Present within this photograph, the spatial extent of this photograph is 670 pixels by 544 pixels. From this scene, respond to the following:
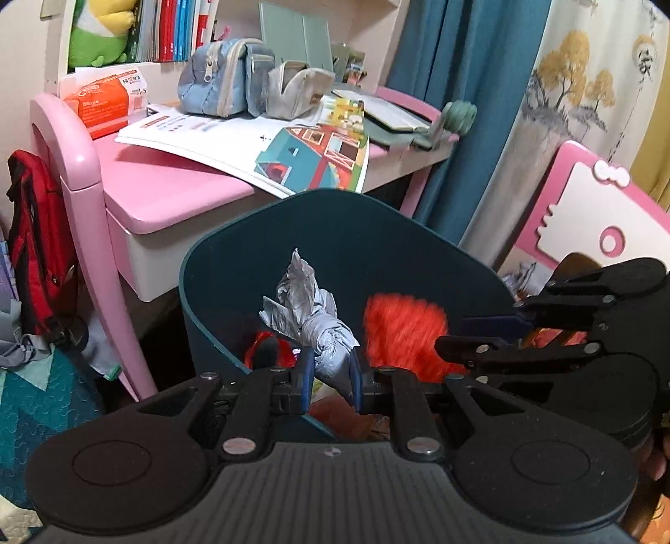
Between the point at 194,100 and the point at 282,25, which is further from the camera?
the point at 282,25

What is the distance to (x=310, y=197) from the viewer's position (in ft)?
0.911

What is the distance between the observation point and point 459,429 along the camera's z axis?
0.234 feet

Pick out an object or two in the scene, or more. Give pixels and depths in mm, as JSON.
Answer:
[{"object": "blue pencil case", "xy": [226, 77], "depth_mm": 297}, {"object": "big picture sheet", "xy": [305, 160], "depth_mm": 320}, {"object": "dark teal trash bin", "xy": [344, 235], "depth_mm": 324}, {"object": "orange pack", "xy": [107, 103], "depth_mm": 288}, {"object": "crumpled grey paper", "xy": [313, 324], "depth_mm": 138}]

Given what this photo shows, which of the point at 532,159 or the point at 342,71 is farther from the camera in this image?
the point at 342,71

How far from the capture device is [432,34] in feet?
2.795

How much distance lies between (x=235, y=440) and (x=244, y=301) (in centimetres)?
22.7

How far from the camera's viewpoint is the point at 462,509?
0.134ft

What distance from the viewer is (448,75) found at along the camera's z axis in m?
0.936

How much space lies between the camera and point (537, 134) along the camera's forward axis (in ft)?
2.642

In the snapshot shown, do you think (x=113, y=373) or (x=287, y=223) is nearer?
(x=287, y=223)

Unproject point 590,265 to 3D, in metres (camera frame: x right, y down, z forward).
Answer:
(0.350, -0.020, 0.319)

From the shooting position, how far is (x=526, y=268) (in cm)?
91.3

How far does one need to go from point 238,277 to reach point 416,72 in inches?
44.30

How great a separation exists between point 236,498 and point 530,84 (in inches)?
48.45

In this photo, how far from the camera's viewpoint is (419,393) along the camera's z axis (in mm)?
83

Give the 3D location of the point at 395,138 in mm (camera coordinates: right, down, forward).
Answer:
(119, -266, 541)

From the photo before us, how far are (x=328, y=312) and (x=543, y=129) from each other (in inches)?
42.47
